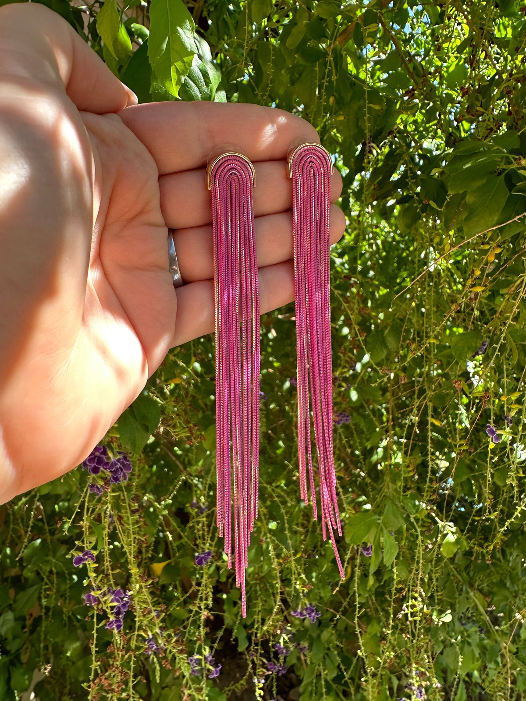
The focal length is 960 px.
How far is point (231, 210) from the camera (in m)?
0.328
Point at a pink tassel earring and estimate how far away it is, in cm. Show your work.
Position in the image: (235, 355)
Edge pixels: (231, 152), (245, 615)
Span in pixels = √((245 - 231)² + (615 - 152)²) = 463 px
Real span ≈ 15.9 cm
Distance from the camera = focal length · real span / span in pixels = 960 · 15.9 / 463 = 33.0 cm
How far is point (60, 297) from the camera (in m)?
0.273
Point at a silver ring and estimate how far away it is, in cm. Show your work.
Position in the image: (174, 262)
Edge pixels: (168, 229), (177, 287)
Span in pixels = √((177 - 168)² + (287 - 229)²) = 59 px
Real span ≈ 2.1 cm
Distance from the camera = focal length · real span / span in pixels = 960 · 2.1 / 59 = 34.2 cm
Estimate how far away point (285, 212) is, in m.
0.344
